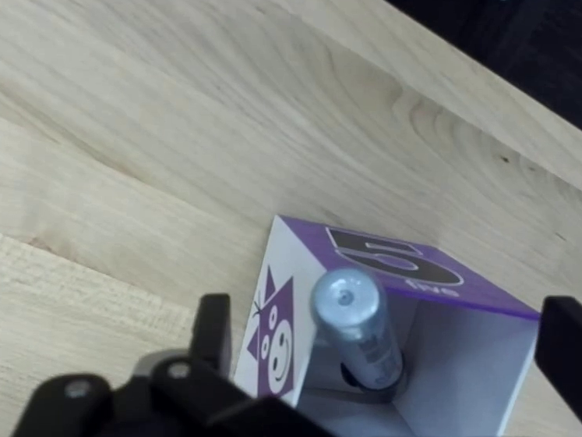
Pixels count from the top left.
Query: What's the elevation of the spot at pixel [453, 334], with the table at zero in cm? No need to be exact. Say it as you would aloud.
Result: Four centimetres
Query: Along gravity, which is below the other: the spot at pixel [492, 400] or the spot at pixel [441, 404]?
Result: The spot at pixel [441, 404]
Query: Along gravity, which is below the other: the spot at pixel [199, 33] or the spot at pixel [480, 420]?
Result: The spot at pixel [199, 33]
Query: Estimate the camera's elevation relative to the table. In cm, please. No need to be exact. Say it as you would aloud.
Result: Twenty-three centimetres
